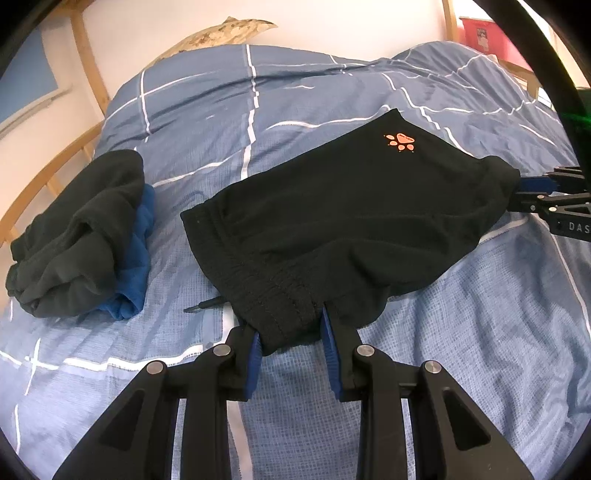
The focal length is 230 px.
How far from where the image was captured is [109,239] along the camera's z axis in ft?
0.454

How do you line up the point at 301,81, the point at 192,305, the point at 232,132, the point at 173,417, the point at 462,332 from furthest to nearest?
the point at 301,81, the point at 232,132, the point at 192,305, the point at 462,332, the point at 173,417

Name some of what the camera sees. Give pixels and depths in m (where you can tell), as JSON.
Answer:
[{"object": "blue checked duvet", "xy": [258, 111], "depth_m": 0.347}, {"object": "red box", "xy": [479, 31]}, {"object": "patterned pillow", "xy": [222, 31]}]

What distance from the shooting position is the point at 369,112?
315 mm

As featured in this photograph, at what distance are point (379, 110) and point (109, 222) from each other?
15.76 inches

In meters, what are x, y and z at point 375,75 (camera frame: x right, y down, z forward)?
(0.194, -0.408, 0.387)

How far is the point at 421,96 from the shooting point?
342 mm

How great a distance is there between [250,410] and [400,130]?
343 mm

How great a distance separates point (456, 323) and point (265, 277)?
5.08 inches

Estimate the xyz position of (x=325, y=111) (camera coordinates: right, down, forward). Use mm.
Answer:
(54, -229, 321)

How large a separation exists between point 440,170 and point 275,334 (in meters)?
0.236

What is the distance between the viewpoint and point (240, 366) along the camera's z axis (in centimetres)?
7.6

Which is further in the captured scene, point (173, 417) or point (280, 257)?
point (280, 257)

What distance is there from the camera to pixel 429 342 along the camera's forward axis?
114 mm

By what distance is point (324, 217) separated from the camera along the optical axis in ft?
0.570

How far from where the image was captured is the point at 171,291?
0.572 feet

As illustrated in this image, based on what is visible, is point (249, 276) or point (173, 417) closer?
point (173, 417)

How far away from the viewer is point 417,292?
138 millimetres
